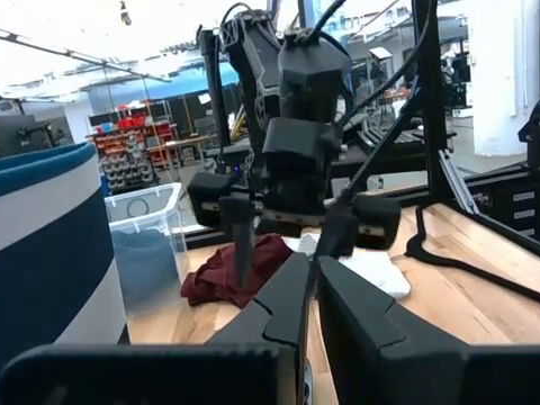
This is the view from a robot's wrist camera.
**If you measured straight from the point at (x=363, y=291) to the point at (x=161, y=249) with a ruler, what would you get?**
around 58.8 cm

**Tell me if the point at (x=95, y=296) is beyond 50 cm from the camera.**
no

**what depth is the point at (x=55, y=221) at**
around 22.8 cm

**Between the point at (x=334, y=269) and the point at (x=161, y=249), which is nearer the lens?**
the point at (x=334, y=269)

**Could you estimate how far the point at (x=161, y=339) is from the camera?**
around 57.7 cm

